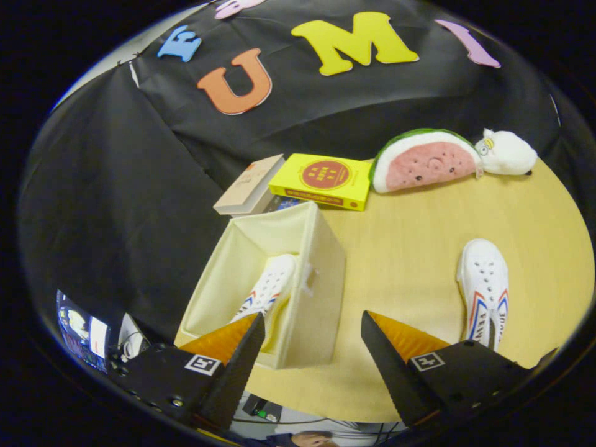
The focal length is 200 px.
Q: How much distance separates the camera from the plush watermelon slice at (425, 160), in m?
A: It's roughly 0.366 m from the lens.
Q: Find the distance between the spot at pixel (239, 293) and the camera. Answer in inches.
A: Depth: 14.4 in.
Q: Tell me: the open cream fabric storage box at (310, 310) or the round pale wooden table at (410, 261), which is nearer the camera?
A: Looks like the open cream fabric storage box.
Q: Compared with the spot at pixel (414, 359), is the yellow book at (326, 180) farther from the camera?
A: Yes
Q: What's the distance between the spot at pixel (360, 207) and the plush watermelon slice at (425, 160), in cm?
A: The distance is about 20.9 cm.
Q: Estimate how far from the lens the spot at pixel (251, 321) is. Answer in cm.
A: 12.6 cm or so.
